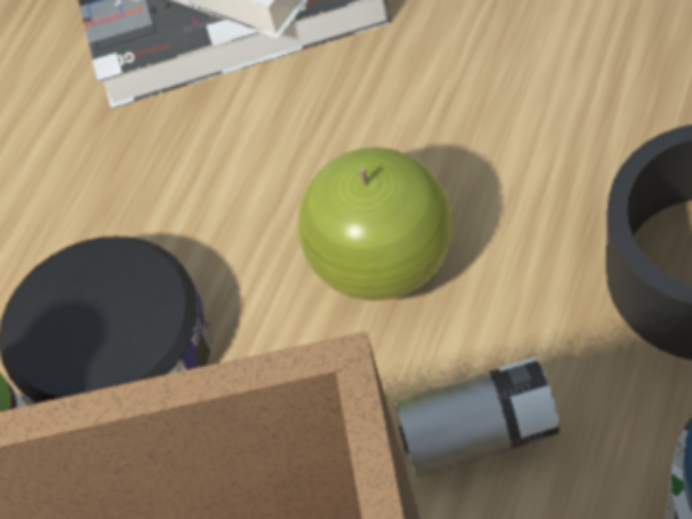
* **nearer to lens (the spot at 627,134 / the spot at 62,410):** the spot at 62,410
* **true distance the battery at 476,416 to the spot at 155,115:** 9.7 inches
* **the can at 102,320 depth (from camera):** 23.1 inches
* **measured depth of the battery at 476,416:** 21.3 inches
* **the spot at 623,247 vs the spot at 155,115 farther:** the spot at 155,115
* **the spot at 19,504 camera distance:** 15.0 inches
* **the can at 102,320 ↔ the spot at 19,504 distance:** 8.3 inches
* **camera depth of the spot at 360,262:** 22.3 inches
